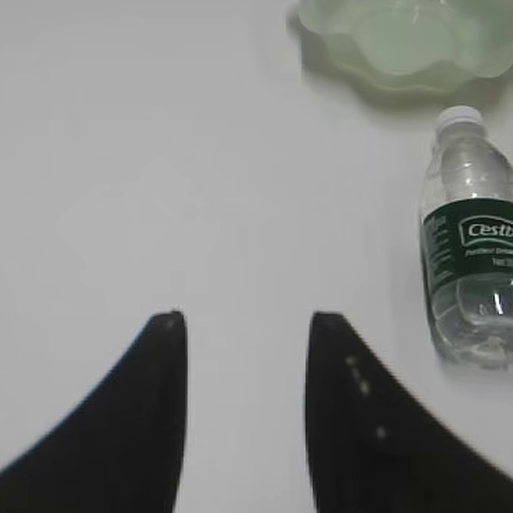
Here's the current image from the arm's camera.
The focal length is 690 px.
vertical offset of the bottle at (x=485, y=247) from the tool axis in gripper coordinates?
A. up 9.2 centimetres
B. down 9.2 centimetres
B
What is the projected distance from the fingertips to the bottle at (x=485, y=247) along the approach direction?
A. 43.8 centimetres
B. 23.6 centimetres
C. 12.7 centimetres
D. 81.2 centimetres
B
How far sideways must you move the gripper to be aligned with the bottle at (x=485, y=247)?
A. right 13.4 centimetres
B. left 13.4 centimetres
A
